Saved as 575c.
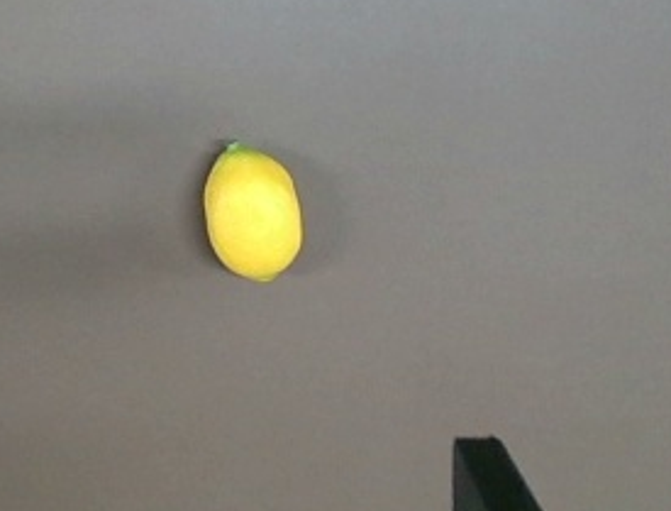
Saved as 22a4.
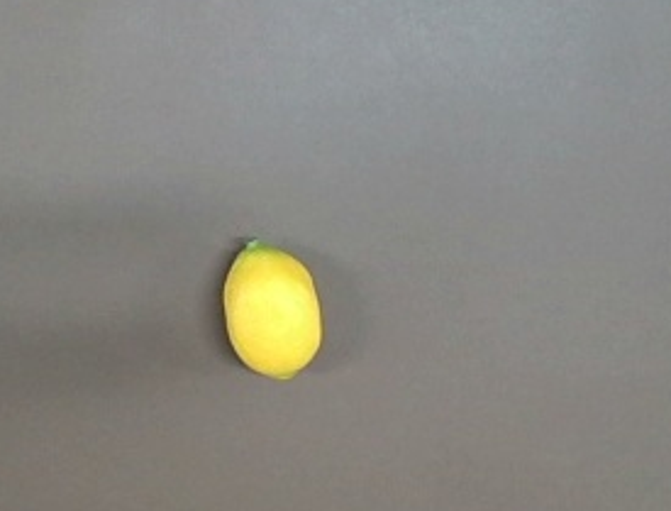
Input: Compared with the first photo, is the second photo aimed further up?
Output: Yes
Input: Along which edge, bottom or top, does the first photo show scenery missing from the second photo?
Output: Bottom
